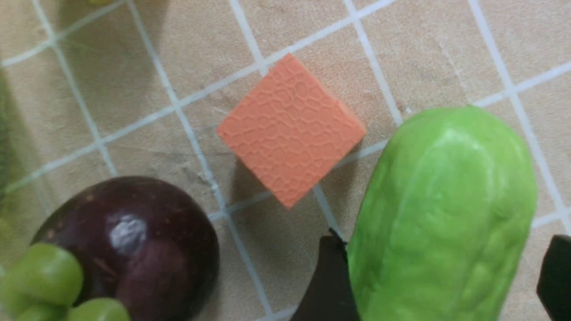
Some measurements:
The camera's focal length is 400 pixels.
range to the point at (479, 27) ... 0.15 m
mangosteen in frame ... Yes
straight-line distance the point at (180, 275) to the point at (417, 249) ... 0.08 m
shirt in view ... No
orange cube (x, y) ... (289, 129)
